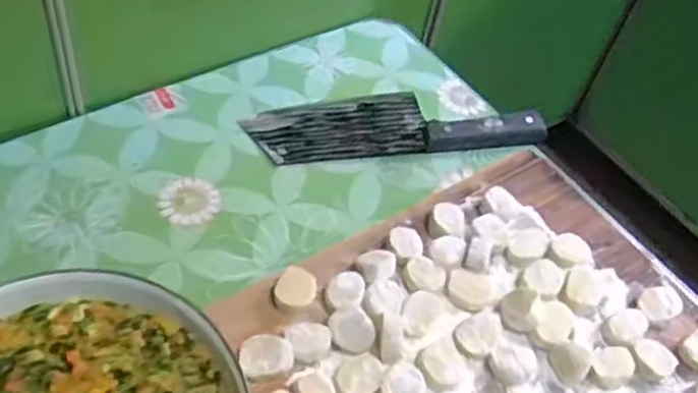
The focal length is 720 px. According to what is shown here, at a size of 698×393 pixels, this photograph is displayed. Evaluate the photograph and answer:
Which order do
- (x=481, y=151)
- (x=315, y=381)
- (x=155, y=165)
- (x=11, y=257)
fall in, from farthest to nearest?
(x=481, y=151), (x=155, y=165), (x=11, y=257), (x=315, y=381)

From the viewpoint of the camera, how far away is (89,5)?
0.843 metres

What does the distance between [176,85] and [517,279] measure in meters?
0.358

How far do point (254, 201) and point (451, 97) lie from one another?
9.32 inches

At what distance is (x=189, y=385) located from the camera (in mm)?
416

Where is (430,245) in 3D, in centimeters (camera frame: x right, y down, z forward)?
(6.3, 3.8, 55.4)

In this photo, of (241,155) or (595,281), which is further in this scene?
(241,155)

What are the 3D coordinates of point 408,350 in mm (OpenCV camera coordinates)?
(42, 108, 504)

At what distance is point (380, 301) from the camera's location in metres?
0.520

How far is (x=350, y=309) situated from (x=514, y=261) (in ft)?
0.482

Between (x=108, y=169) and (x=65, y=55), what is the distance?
0.098 metres

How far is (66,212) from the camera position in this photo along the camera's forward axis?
573mm

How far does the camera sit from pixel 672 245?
125.7 cm

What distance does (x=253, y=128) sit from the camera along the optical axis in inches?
25.72

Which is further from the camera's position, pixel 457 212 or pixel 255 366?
pixel 457 212

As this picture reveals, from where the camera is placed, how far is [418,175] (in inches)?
25.40

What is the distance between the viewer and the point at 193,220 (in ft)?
1.914

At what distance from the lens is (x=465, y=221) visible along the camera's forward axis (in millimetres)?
585

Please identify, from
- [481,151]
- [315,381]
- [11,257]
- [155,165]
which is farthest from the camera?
[481,151]

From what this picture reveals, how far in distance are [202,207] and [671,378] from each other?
382 millimetres

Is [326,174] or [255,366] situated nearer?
[255,366]

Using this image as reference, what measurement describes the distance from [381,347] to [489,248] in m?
0.126

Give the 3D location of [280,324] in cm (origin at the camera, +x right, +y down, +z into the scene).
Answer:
(-4.9, 9.0, 51.0)
